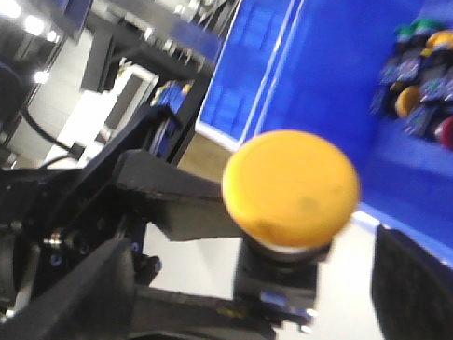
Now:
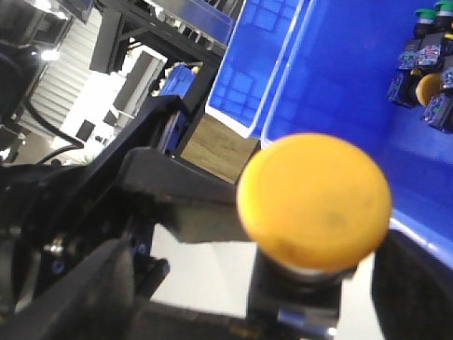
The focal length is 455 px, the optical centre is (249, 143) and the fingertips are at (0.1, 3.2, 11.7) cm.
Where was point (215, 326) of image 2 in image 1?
[204, 307]
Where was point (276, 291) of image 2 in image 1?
[258, 273]
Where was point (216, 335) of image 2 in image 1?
[205, 316]
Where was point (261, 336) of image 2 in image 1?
[246, 316]
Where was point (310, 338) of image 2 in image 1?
[292, 320]
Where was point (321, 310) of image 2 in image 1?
[299, 290]
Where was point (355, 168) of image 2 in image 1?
[327, 160]
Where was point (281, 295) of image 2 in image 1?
[263, 277]
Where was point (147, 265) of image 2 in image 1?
[140, 263]
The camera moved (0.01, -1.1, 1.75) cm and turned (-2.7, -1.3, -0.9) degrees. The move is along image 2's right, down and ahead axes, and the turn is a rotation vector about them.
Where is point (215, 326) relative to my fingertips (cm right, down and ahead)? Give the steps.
In image 1: (204, 307)
Lens distortion: small
Without the rotation = (204, 307) rotated by (2.7, 1.3, 0.9) degrees = (213, 282)
Disparity in y = 282 - 326 = -44 px
Pixels from centre = 282 - 143 = 139 px
Depth = (focal length * move down - pixels from centre * move ahead) / disparity = (455 * (-1.1) - 139 * 1.75) / (-44) = (-500.5 - 243.25) / (-44) = -743.75 / (-44) = 16.9 cm
Right of the camera = (x - centre x) * depth / focal length = (215 - 249) * 16.9 / 455 = -1.3 cm
Down from the camera = (y - centre y) * depth / focal length = (326 - 143) * 16.9 / 455 = 6.8 cm
From the fingertips = (right, down, depth) - fingertips = (-1.3, 6.8, 16.9) - (0.1, 3.2, 11.7) = (-1.4, 3.6, 5.2) cm
Between the fingers? no
